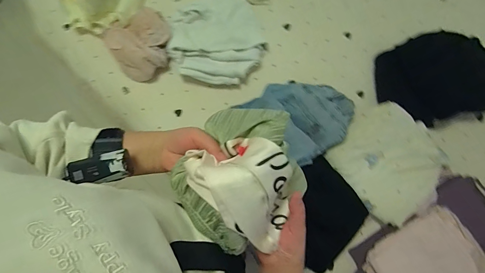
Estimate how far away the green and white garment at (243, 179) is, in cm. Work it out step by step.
Endpoints: (239, 108), (239, 255)
Real span ≈ 17.7 cm
Span in the image = 255 - 108 = 147 px
Focal length ≈ 290 px
Depth = focal length * real span / span in the image = 290 * 17.7 / 147 = 34.9 cm
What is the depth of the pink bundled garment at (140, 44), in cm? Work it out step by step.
Endpoints: (114, 22), (152, 79)
Real span ≈ 19.3 cm
Span in the image = sqrt((152 - 114)^2 + (79 - 22)^2) = 69 px
Depth = focal length * real span / span in the image = 290 * 19.3 / 69 = 81.1 cm
